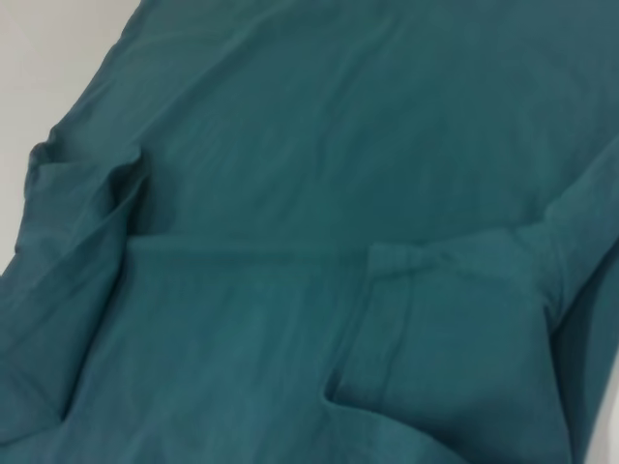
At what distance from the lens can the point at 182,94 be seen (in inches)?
17.68

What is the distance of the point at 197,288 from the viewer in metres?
0.332

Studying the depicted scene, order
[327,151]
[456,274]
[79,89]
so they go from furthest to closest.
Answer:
[79,89], [327,151], [456,274]

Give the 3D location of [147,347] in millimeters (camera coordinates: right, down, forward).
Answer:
(-92, 63, 325)

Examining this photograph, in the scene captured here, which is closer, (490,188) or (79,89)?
(490,188)

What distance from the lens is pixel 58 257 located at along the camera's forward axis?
0.363m

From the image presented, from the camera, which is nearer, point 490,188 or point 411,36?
point 490,188

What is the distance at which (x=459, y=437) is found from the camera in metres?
0.224

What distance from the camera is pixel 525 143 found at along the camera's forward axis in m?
0.286

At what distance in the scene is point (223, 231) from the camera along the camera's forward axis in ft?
1.140

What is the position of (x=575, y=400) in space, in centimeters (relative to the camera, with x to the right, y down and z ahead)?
(9.4, 6.0, 21.4)

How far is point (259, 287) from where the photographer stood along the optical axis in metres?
0.312

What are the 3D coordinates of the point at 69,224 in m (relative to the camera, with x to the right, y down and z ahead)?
(-0.162, -0.006, 0.389)

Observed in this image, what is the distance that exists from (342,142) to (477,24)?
105mm

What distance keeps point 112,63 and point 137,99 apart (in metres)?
0.082

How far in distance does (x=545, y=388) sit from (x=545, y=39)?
0.636 feet

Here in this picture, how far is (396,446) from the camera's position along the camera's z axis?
232mm

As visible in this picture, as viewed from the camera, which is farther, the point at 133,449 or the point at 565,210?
the point at 133,449

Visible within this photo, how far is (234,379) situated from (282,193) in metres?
0.112

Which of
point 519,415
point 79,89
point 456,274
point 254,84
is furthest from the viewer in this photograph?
point 79,89

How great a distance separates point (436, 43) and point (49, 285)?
0.899 ft

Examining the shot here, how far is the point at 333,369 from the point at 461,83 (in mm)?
174

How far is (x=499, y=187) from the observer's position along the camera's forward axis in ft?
0.919
